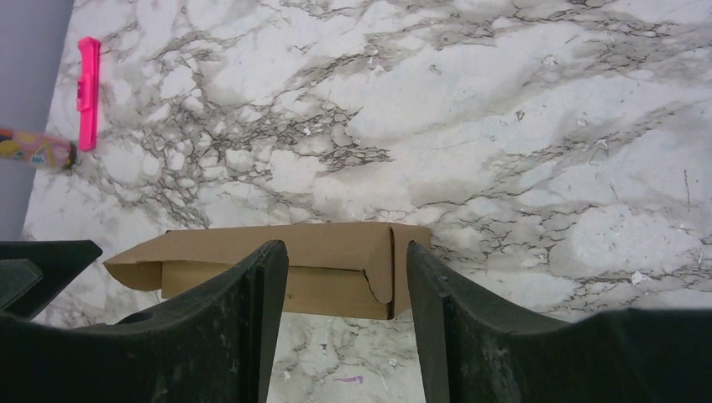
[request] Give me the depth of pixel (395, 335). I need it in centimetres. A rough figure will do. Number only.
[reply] 29
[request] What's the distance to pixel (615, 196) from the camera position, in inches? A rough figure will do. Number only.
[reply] 9
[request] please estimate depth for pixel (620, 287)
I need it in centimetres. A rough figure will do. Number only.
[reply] 23
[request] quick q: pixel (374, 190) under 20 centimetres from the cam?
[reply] no
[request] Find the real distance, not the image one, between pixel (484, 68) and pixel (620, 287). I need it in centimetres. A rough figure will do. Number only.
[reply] 18
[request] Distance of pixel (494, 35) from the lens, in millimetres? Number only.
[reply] 286
